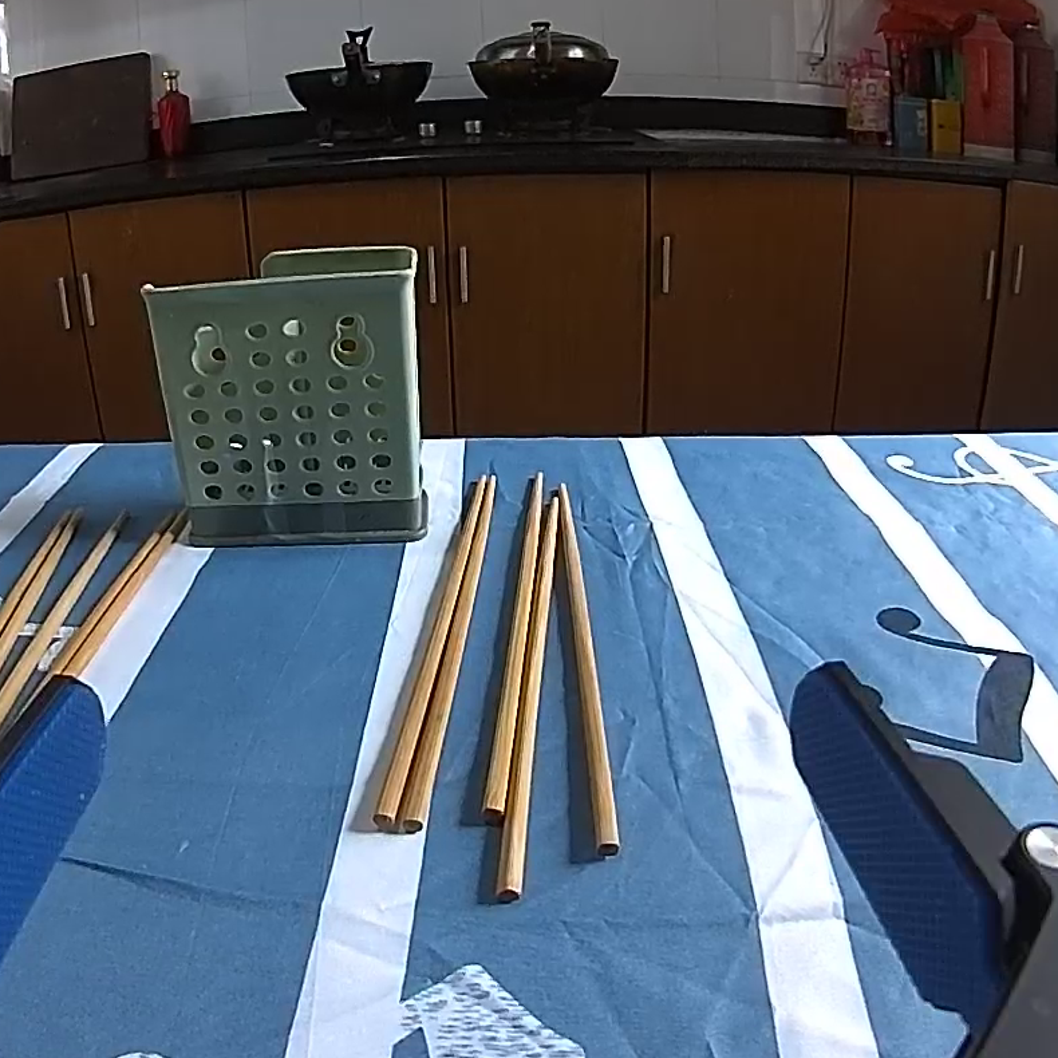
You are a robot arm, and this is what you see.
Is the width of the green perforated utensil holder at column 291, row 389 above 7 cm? Yes.
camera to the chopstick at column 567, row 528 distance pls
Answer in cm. 42.6 cm from the camera.
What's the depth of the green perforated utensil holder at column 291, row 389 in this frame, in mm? About 394 mm.
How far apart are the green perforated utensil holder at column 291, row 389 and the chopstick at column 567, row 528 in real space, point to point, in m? Approximately 0.157 m.
